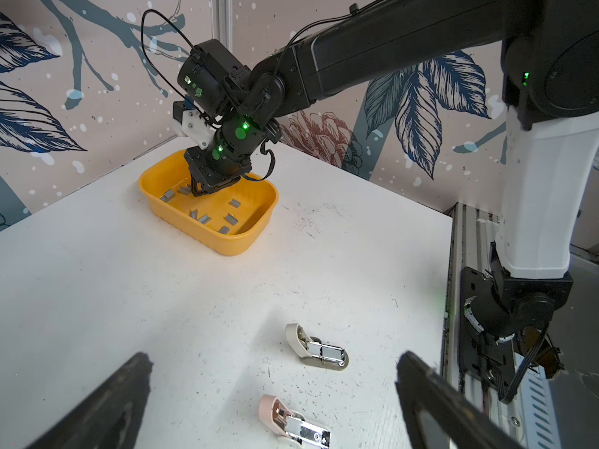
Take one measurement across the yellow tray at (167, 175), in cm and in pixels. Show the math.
Physical size ≈ 25.2 cm
Opposite edges: (143, 173), (265, 226)
Apparent size = √((265 - 143)² + (226 - 173)²) = 133 px
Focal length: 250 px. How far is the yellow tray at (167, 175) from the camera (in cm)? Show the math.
Distance from the camera = focal length · physical size / apparent size = 250 · 25.2 / 133 = 47.4 cm
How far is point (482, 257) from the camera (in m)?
0.519
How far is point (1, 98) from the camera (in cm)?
39.9
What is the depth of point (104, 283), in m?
0.394
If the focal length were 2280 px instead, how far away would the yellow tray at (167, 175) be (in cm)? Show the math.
Distance from the camera = focal length · physical size / apparent size = 2280 · 25.2 / 133 = 432.0 cm
